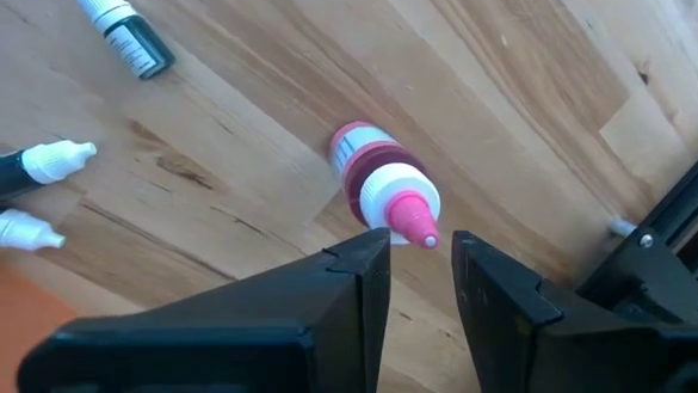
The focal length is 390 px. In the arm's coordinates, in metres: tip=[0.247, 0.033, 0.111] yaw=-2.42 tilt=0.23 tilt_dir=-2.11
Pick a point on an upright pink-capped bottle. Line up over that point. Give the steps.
Upright pink-capped bottle: at (382, 184)
Where the gripper would land: (417, 229)
Error right in the picture ≈ -0.007 m
Error up in the picture ≈ 0.009 m
Picture right, in the arm's axes = (cos(yaw), sin(yaw)) = (cos(-2.42), sin(-2.42)) = (-0.751, -0.661)
Picture up, in the arm's axes = (-sin(yaw), cos(yaw)) = (0.661, -0.751)
Move = error right × picture right + error up × picture up = -0.007 × (-0.751, -0.661) + 0.009 × (0.661, -0.751) = (0.011, -0.002) m
New position = tip + move = (0.247, 0.033) + (0.011, -0.002) = (0.258, 0.031) m
Distance to move = √(0.011² + (-0.002)²) = 0.011 m
Already lined up (within 0.02 m)? 0.011 < 0.02, so yes
